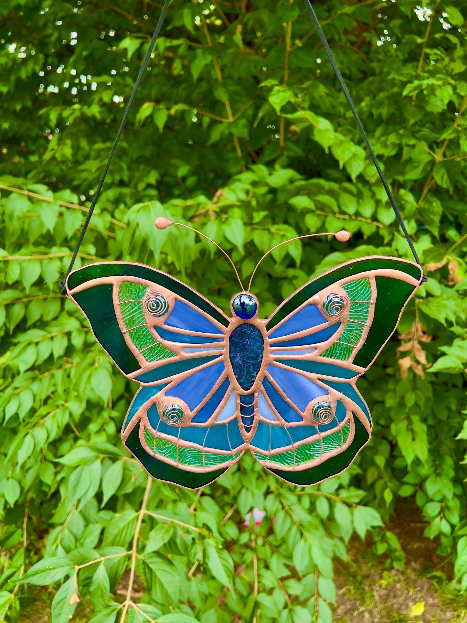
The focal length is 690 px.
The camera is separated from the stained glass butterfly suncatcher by 53.7 cm.
